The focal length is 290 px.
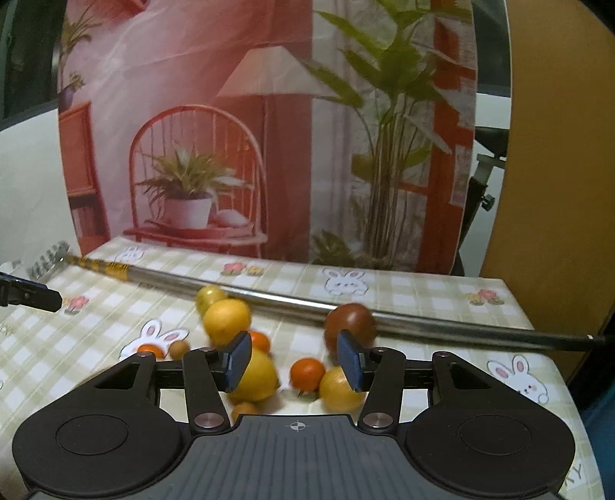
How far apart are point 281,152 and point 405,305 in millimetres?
437

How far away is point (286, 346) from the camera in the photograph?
1.121 ft

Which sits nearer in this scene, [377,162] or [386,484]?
[386,484]

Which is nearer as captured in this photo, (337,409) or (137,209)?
(337,409)

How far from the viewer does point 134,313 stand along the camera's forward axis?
0.387m

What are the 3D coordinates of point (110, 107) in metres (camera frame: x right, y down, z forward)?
(-0.527, -0.458, 0.596)

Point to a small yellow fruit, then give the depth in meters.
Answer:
(338, 389), 0.242 meters

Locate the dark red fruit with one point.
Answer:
(349, 325)

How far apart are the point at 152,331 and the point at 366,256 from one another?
20.94 inches

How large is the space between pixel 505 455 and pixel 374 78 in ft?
2.192

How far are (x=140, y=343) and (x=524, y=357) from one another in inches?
20.55

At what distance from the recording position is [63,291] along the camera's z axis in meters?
0.423

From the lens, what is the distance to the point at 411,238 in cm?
66.2

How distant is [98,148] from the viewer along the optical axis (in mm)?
656

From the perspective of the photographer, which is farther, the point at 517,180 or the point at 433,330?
the point at 517,180

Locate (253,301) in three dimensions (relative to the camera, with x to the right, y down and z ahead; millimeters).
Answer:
(-58, 45, 391)

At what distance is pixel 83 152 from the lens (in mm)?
664

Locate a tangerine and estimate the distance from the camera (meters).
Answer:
(306, 373), 0.272 meters

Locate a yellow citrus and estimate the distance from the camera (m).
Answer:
[257,379], 0.248 m

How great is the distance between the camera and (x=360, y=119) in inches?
22.11

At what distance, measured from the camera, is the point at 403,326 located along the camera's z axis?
0.340 m
